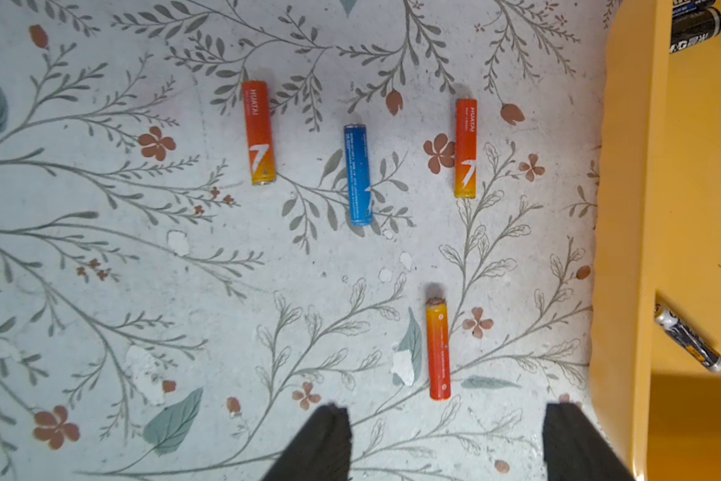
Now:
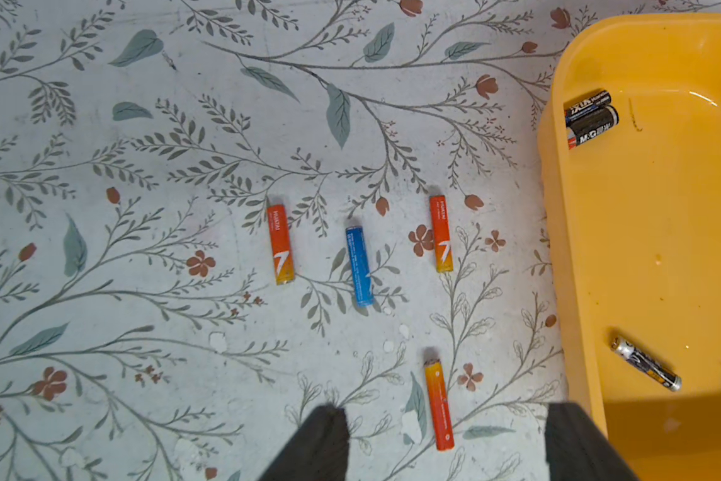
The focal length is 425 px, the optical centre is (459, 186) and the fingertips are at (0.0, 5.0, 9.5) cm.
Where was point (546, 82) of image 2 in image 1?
out of view
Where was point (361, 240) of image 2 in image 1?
[363, 143]
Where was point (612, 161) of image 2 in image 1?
[699, 85]
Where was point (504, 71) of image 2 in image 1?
out of view
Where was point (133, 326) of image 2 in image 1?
[73, 209]
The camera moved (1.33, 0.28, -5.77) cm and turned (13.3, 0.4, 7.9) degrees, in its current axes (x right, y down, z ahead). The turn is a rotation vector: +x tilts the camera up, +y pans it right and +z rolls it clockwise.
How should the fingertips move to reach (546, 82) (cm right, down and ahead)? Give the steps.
Match in image 1: out of view, so can't triangulate
Estimated depth: about 28.4 cm
Right of the camera: about 5.8 cm
Down from the camera: about -6.6 cm
Offset = (right, down, depth) - fingertips = (5.8, -6.6, 28.4) - (0.0, 5.0, 9.5) = (5.8, -11.6, 18.9) cm
Between the fingers? no
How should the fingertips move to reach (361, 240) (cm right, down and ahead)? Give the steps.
Match in image 1: (363, 143)
Lens distortion: small, but non-square pixels can throw off triangulation
Estimated depth: about 24.4 cm
Right of the camera: about -5.6 cm
Down from the camera: about 2.9 cm
Offset = (right, down, depth) - fingertips = (-5.6, 2.9, 24.4) - (0.0, 5.0, 9.5) = (-5.6, -2.1, 14.9) cm
Between the fingers? no
